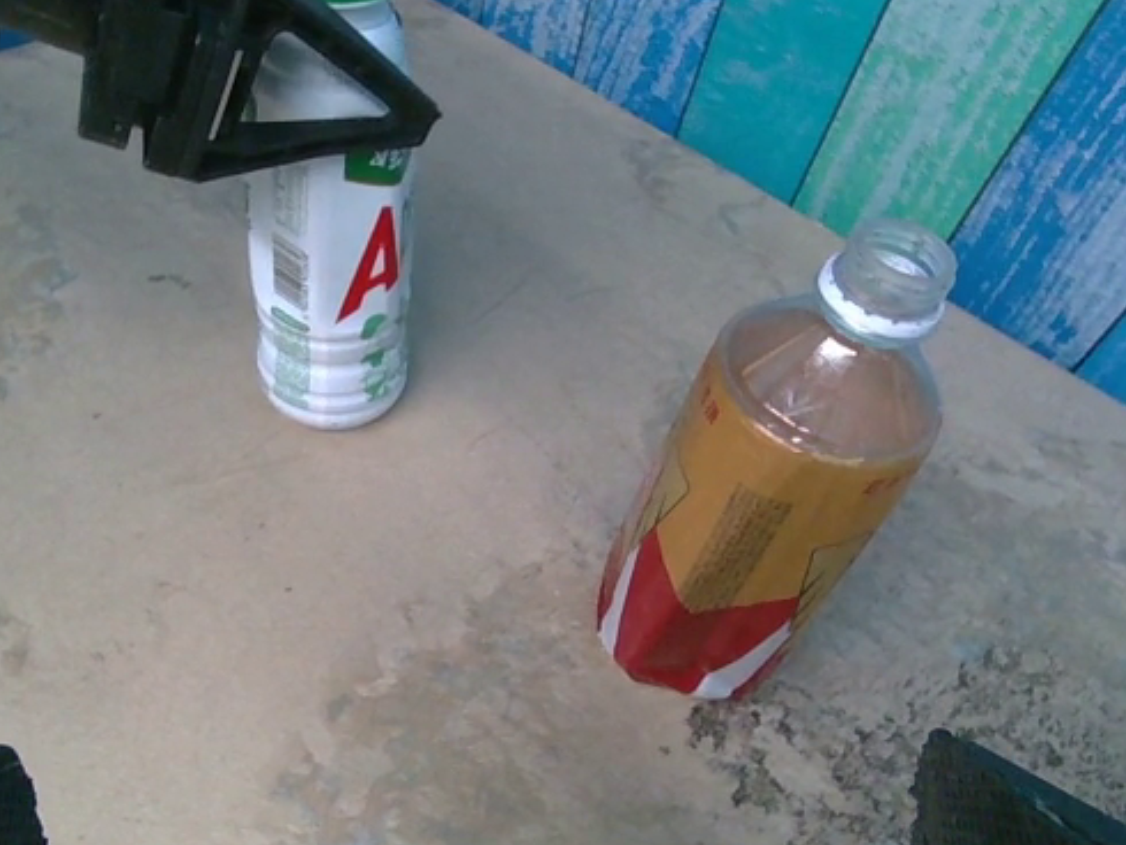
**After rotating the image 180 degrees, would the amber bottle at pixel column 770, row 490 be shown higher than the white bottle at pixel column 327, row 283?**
yes

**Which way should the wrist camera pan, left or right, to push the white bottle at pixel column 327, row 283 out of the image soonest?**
right

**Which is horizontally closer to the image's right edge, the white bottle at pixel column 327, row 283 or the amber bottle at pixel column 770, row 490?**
the amber bottle

